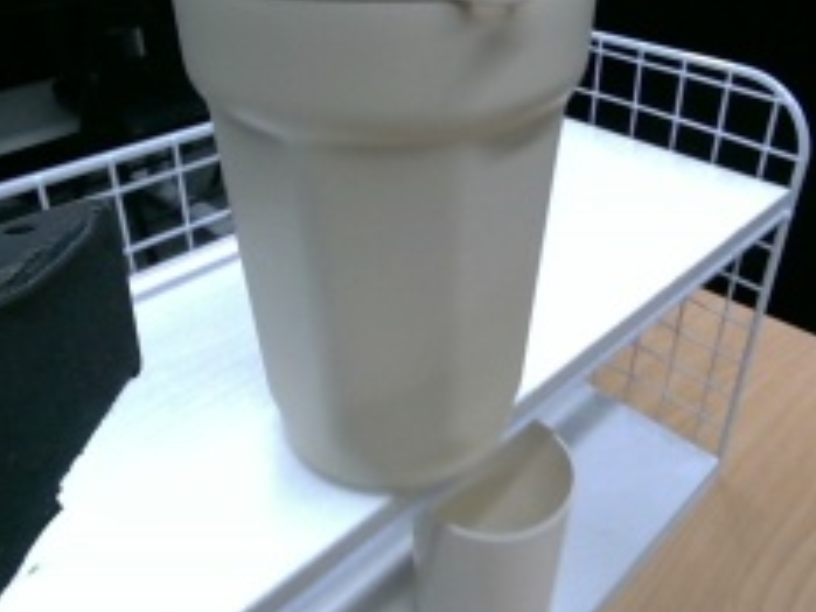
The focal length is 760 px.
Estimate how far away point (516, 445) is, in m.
0.350
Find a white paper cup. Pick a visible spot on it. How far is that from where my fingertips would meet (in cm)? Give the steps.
Where the fingertips would meet: pixel (519, 255), depth ≈ 11.2 cm
White paper cup: pixel (481, 589), depth ≈ 31.3 cm
Ahead = object depth - fingertip depth = 31.3 - 11.2 = 20.1 cm
Right of the fingertips ≈ 0.2 cm
Down from the fingertips ≈ 14.2 cm
Distance = √(ahead² + right² + down²) = √(20.1² + 0.2² + 14.2²) = 24.6 cm
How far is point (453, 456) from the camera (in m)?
0.202
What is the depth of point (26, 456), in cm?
7.0
